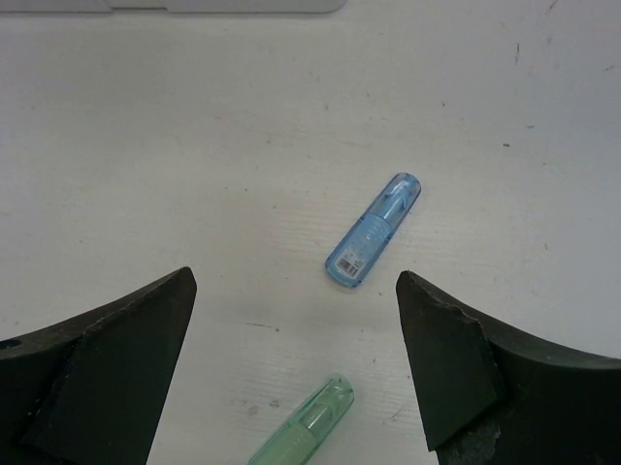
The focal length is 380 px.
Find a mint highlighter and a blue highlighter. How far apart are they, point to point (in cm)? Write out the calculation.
Mint highlighter: at (306, 426), depth ≈ 23.4 cm
Blue highlighter: at (374, 242), depth ≈ 24.4 cm
Offset in the image plane ≈ 12.2 cm
Depth offset = 24.4 - 23.4 = 1.0 cm
Distance = √(offset in the image plane² + depth offset²) = √(12.2² + 1.0²) = 12.2 cm
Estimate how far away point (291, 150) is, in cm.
26.7
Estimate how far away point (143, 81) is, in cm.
27.8
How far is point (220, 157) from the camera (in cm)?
26.9
